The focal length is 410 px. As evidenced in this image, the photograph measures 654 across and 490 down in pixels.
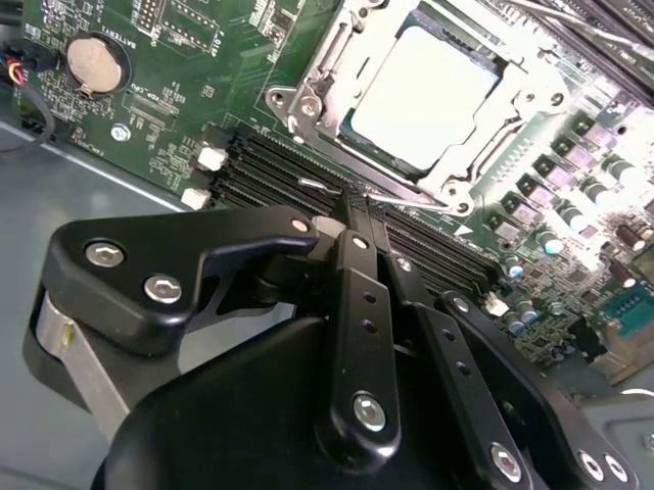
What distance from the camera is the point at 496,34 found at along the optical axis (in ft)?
0.470

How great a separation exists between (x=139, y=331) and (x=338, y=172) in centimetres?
12.4

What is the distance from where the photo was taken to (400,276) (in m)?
0.116

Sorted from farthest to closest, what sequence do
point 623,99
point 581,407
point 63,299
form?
point 581,407, point 623,99, point 63,299

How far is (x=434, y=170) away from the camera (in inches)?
6.60

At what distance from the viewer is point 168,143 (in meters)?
0.174

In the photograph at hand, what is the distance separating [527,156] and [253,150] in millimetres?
115

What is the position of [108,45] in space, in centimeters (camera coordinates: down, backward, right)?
(-7.4, -14.9, -8.0)

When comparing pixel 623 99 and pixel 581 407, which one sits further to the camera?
pixel 581 407

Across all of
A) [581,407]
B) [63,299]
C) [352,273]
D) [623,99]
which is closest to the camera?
[63,299]

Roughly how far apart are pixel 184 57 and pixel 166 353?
0.125 m

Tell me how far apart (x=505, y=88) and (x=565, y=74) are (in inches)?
0.97

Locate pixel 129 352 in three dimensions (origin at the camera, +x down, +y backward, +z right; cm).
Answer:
(1.9, -7.0, -3.4)

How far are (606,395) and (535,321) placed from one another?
0.151ft

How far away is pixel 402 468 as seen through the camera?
64 mm

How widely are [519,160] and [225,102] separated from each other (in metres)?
0.125

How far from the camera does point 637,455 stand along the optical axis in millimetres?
163

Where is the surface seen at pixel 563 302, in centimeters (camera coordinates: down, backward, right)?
(3.2, -21.2, 12.6)

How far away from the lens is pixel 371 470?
0.060 meters

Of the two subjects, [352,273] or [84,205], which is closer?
[352,273]

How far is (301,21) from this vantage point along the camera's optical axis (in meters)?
0.146

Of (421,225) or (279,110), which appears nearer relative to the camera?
(279,110)

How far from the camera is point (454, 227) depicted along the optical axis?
0.623 feet
